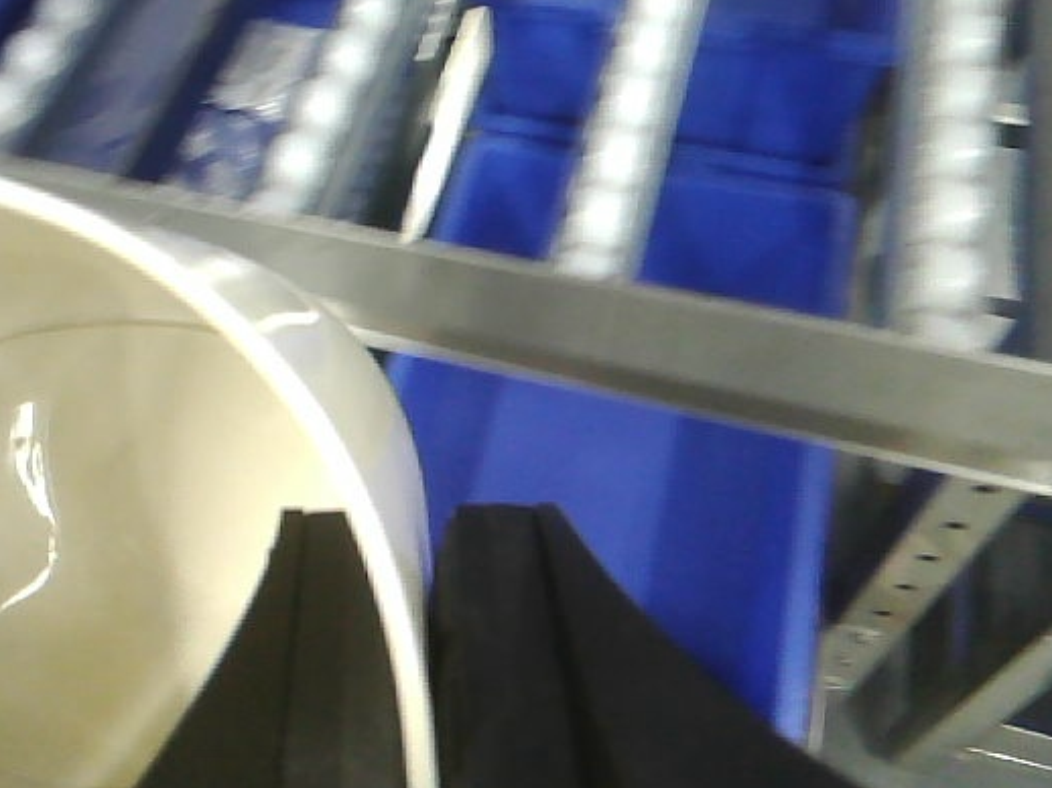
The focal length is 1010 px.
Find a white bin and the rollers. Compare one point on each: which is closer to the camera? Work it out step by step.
White bin: at (33, 460), depth ~ 17.2 cm
Rollers: at (648, 53), depth ~ 53.1 cm
Compare the depths: 17.2 < 53.1
Closer: white bin
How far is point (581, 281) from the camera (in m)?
0.432
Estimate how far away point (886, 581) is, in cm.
73.6
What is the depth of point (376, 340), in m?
0.464
